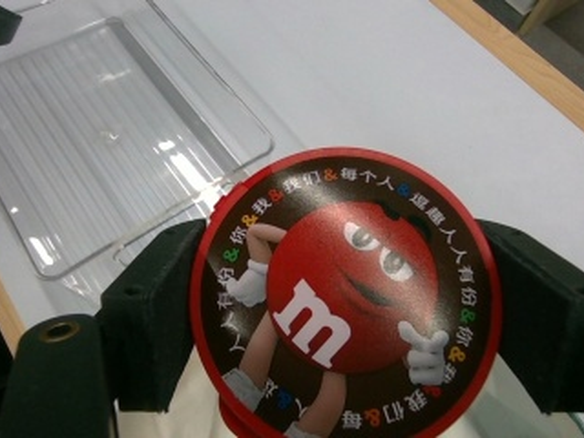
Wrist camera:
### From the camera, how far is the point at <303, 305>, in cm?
7.5

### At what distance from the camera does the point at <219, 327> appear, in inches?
2.9

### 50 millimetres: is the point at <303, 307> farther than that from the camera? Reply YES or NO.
YES.

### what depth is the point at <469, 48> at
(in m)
0.421

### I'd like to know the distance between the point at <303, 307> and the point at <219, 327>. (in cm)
1.6

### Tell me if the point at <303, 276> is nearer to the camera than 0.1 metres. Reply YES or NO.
YES.

